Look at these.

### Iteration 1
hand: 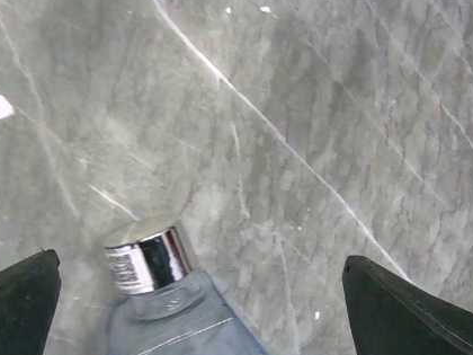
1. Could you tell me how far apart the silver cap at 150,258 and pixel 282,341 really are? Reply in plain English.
From the silver cap at 150,258 to pixel 282,341 it is 10.4 cm.
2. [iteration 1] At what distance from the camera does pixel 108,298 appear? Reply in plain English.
From the lens, pixel 108,298 is about 22.6 cm away.
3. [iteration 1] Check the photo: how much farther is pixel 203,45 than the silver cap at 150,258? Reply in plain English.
From the viewpoint, pixel 203,45 is farther than the silver cap at 150,258 by approximately 4.3 cm.

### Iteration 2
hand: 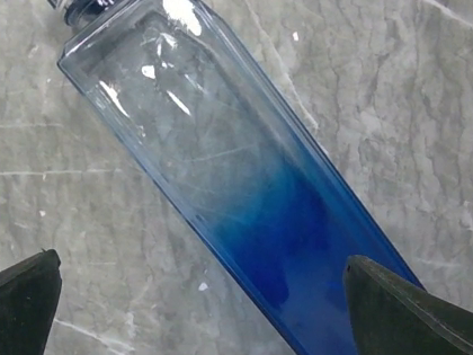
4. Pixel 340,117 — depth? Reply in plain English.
The estimated depth of pixel 340,117 from the camera is 25.6 cm.
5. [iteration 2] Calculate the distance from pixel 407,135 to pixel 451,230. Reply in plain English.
The Euclidean distance from pixel 407,135 to pixel 451,230 measures 5.8 cm.
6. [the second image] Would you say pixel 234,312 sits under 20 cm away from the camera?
No.
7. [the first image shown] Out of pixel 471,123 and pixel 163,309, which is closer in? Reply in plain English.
Between pixel 471,123 and pixel 163,309, the one closer to the camera is pixel 163,309.
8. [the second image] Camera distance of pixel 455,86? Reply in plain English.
Along the camera's viewing axis, pixel 455,86 is 26.5 cm out.
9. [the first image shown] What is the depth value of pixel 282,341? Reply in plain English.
The z-distance from the camera to pixel 282,341 is 25.1 cm.
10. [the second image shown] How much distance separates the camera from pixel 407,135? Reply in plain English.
By my estimate, pixel 407,135 is 26.2 cm from the camera.
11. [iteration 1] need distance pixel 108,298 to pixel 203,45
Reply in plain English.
From pixel 108,298 to pixel 203,45 it is 12.5 cm.
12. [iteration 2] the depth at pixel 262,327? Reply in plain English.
The depth of pixel 262,327 is 25.5 cm.
